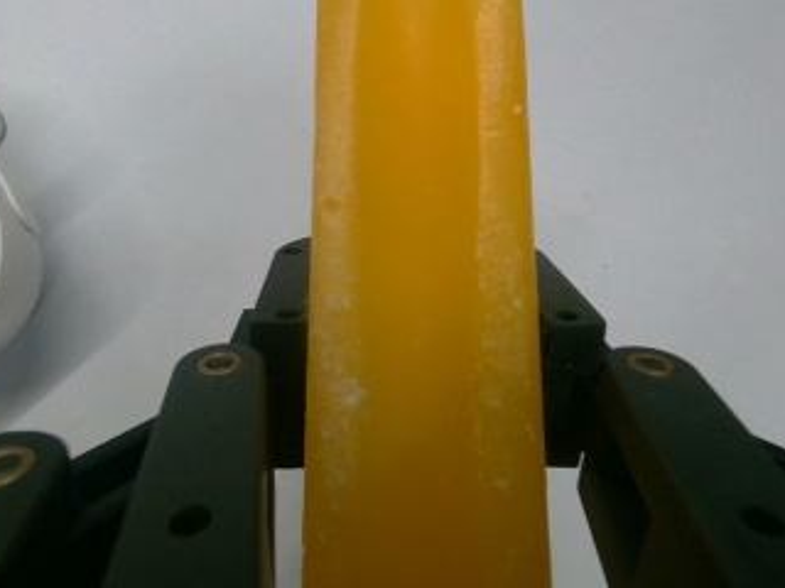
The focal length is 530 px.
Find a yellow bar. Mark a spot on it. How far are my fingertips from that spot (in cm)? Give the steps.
Where the fingertips would meet: pixel (394, 271), depth ≈ 10.8 cm
Yellow bar: pixel (425, 481), depth ≈ 6.9 cm
Ahead = object depth − fingertip depth = 6.9 − 10.8 = -3.9 cm
Right of the fingertips ≈ 0.2 cm
Down from the fingertips ≈ 2.9 cm
Distance = √(ahead² + right² + down²) = √((-3.9)² + 0.2² + 2.9²) = 4.9 cm
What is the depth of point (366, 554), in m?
0.068
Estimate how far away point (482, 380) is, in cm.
7.1
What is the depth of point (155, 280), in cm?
20.9
